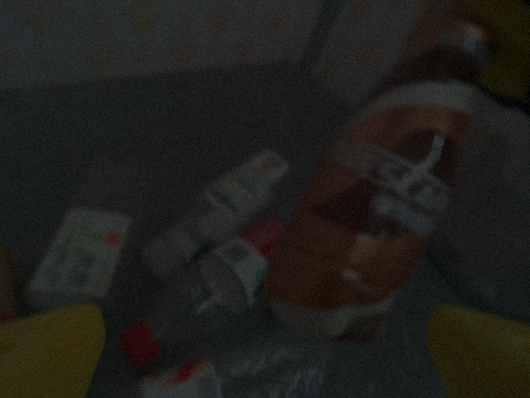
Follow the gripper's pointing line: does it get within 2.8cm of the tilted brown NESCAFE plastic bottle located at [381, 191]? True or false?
false
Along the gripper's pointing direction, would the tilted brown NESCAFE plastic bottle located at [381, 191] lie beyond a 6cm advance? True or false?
false
